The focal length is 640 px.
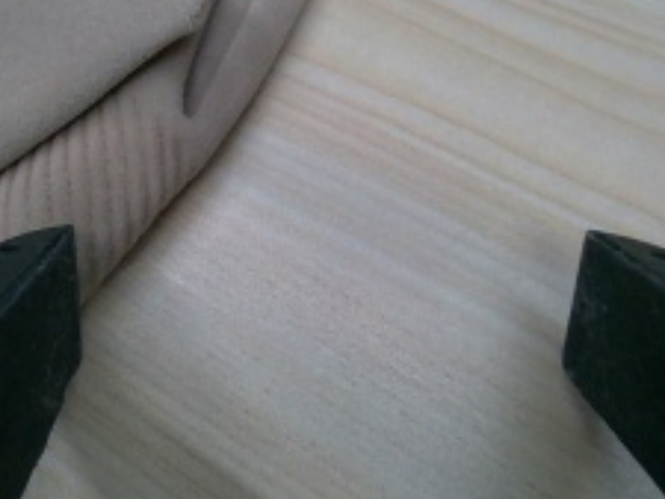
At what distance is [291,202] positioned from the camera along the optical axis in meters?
0.121

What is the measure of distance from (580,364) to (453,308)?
2.2cm

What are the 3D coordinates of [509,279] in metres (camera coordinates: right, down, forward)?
(0.031, 0.005, 0.119)

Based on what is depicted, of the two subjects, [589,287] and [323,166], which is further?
[323,166]

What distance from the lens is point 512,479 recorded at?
10.5 cm

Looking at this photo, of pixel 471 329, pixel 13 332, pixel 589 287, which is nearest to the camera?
pixel 13 332

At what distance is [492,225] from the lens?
0.404 ft

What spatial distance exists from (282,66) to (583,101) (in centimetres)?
6.3

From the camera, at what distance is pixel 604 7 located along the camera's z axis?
0.491 ft

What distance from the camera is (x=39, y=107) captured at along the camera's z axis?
0.308 ft

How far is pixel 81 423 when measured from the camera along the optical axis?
0.330 ft

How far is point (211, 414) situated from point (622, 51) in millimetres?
115

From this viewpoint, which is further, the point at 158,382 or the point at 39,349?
the point at 158,382

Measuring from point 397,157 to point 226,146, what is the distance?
0.111ft

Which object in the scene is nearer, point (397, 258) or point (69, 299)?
point (69, 299)

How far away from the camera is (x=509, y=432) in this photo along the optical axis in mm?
108

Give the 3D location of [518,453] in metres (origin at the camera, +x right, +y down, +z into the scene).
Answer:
(0.029, 0.032, 0.106)

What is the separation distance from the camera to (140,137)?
111 mm

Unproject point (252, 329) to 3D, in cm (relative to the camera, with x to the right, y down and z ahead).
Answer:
(-1.4, 1.4, 11.0)

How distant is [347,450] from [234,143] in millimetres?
61

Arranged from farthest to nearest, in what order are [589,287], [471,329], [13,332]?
1. [471,329]
2. [589,287]
3. [13,332]

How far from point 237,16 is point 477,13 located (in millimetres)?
55

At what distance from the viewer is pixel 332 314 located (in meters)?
0.113
